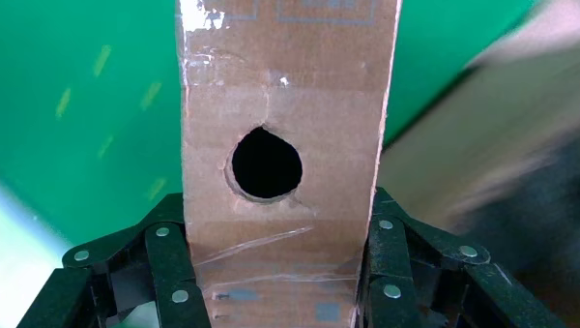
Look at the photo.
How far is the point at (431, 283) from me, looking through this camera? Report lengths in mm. 115 mm
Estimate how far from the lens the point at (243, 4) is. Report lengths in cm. 9.3 cm
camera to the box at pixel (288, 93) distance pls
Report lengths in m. 0.100 m
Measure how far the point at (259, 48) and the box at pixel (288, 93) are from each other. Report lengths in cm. 1.2 cm
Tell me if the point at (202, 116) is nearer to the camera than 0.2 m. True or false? true
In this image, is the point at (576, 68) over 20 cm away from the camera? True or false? true
